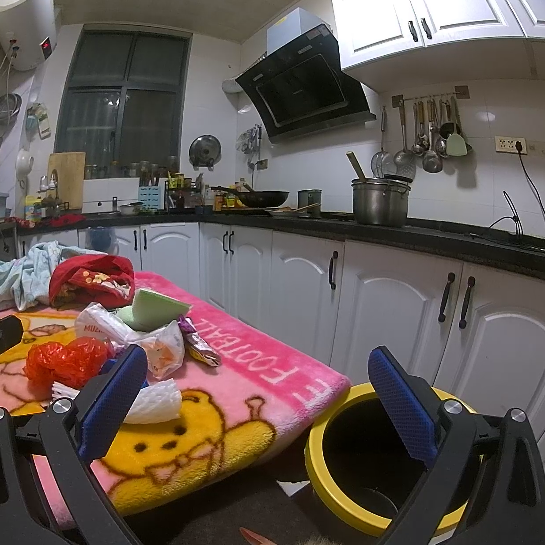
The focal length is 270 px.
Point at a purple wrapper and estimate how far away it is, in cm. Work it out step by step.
Location: (201, 350)
Edges: (177, 320), (213, 366)
Size in pixels = sqrt((213 - 177)^2 + (366 - 320)^2) = 58 px
True size ≈ 8.1 cm
Distance = focal length * true size / size in pixels = 270 * 8.1 / 58 = 37.7 cm
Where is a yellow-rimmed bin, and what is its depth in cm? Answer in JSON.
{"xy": [376, 461], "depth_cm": 38.2}
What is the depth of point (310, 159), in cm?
164.2
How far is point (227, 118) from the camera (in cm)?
230.3
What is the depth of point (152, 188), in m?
2.091
